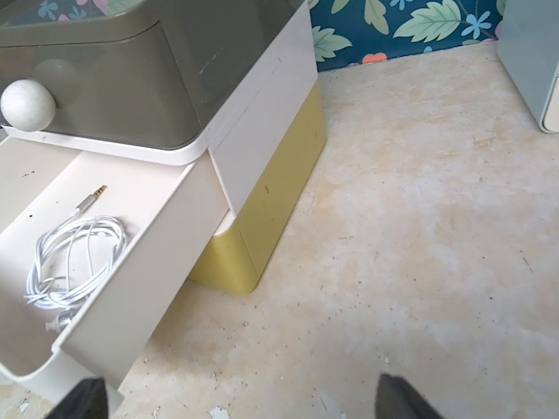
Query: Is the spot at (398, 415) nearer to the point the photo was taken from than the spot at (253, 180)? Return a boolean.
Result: true
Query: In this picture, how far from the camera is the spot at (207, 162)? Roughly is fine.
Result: 0.22 m
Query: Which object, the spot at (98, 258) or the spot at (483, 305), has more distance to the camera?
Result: the spot at (483, 305)
